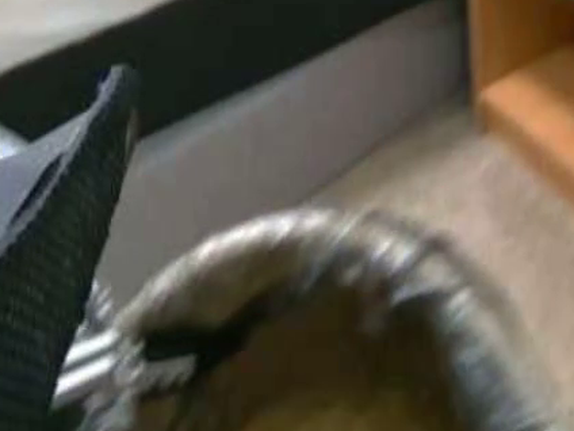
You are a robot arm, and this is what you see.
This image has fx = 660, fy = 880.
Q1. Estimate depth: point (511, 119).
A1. 97cm

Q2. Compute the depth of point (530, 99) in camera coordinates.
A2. 98cm

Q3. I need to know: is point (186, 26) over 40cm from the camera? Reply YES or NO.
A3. YES

